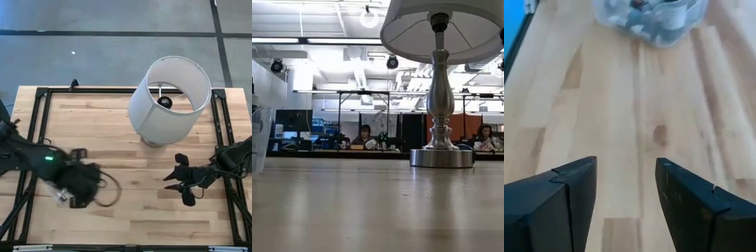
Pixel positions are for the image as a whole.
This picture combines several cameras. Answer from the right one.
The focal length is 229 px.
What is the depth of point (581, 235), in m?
0.07
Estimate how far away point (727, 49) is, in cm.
35.9
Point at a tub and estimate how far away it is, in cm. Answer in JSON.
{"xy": [649, 17], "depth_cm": 35.6}
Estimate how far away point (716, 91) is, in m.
0.32
